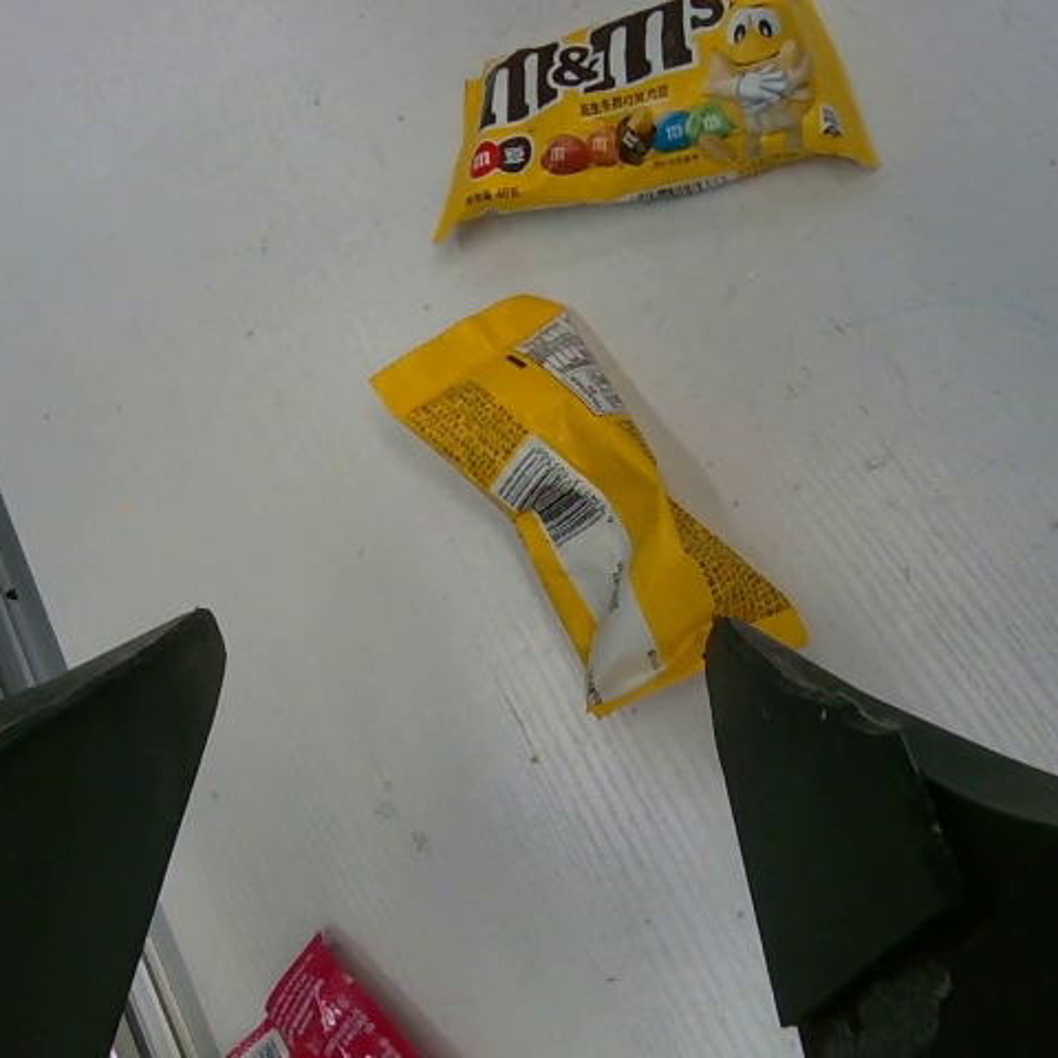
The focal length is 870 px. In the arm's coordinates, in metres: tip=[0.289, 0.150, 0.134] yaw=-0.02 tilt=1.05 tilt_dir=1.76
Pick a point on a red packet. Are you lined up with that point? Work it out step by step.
Red packet: pixel (325, 1012)
Going straight down, the gripper lands at: (587, 645)
Offset right in the image ≈ -0.092 m
Offset up in the image ≈ -0.117 m
Image right, in the arm's axes = (cos(yaw), sin(yaw)) = (cos(-0.02), sin(-0.02)) = (1.000, -0.020)
Image up, in the arm's axes = (-sin(yaw), cos(yaw)) = (0.020, 1.000)
Move = offset right * image right + offset up * image up = -0.092 * (1.000, -0.020) + (-0.117) * (0.020, 1.000) = (-0.094, -0.115) m
Goal = tip + move = (0.289, 0.150) + (-0.094, -0.115) = (0.195, 0.035) m
Distance to move = sqrt((-0.094)^2 + (-0.115)^2) = 0.149 m
Lined up (within 0.02 m)? 0.149 >= 0.02, so no
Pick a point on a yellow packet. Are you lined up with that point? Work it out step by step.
Yellow packet: pixel (682, 98)
Going straight down, the gripper lands at: (587, 645)
Offset right in the image ≈ 0.028 m
Offset up in the image ≈ 0.152 m
Image right, in the arm's axes = (cos(yaw), sin(yaw)) = (cos(-0.02), sin(-0.02)) = (1.000, -0.020)
Image up, in the arm's axes = (-sin(yaw), cos(yaw)) = (0.020, 1.000)
Move = offset right * image right + offset up * image up = 0.028 * (1.000, -0.020) + 0.152 * (0.020, 1.000) = (0.031, 0.151) m
Goal = tip + move = (0.289, 0.150) + (0.031, 0.151) = (0.320, 0.301) m
Distance to move = sqrt(0.031^2 + 0.151^2) = 0.154 m
Lined up (within 0.02 m)? 0.154 >= 0.02, so no
